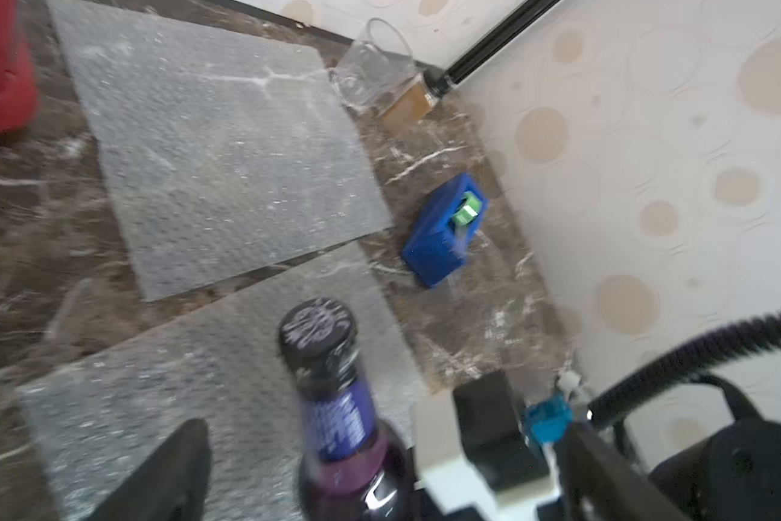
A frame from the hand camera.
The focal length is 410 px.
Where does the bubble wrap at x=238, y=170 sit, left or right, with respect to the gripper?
left

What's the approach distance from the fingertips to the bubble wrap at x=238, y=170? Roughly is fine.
31cm

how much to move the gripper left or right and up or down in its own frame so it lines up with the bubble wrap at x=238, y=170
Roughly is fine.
left: 14cm / down: 6cm

